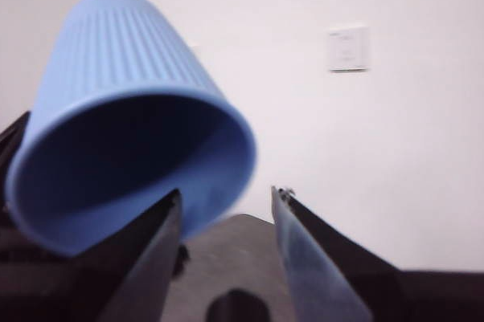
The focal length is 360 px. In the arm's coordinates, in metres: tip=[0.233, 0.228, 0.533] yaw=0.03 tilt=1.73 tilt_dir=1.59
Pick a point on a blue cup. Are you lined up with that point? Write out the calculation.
Blue cup: pixel (130, 80)
Where the gripper would land if lowered straight down: (235, 215)
Offset right in the picture ~ -0.025 m
Offset up in the picture ~ -0.013 m (as if seen from straight overhead; perspective puts the point's pixel above the landing spot)
Picture right, in the arm's axes = (cos(yaw), sin(yaw)) = (cos(0.03), sin(0.03)) = (1.000, 0.030)
Picture up, in the arm's axes = (-sin(yaw), cos(yaw)) = (-0.030, 1.000)
Move = offset right * picture right + offset up * picture up = -0.025 * (1.000, 0.030) + (-0.013) * (-0.030, 1.000) = (-0.025, -0.014) m
Goal = tip + move = (0.233, 0.228) + (-0.025, -0.014) = (0.208, 0.214) m
Distance to move = sqrt((-0.025)**2 + (-0.014)**2) = 0.029 m
Lined up (within 0.02 m)? 0.029 >= 0.02, so no
